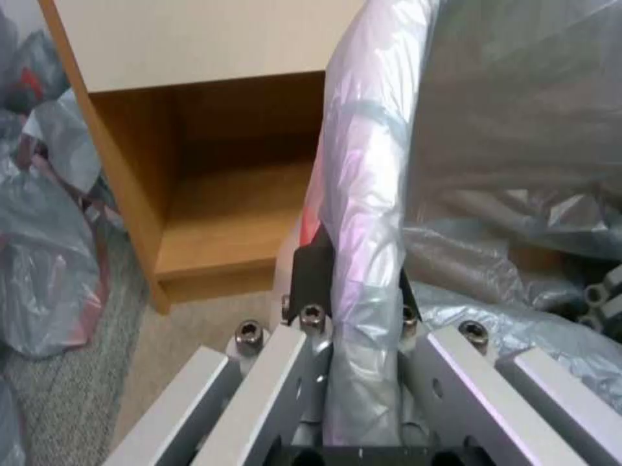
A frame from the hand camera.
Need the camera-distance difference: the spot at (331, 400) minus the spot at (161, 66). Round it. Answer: roughly -22 cm
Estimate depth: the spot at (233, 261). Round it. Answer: roughly 47 cm
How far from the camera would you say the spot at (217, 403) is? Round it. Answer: roughly 8 cm
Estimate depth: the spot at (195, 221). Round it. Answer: roughly 52 cm
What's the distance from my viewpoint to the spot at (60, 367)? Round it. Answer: roughly 45 cm
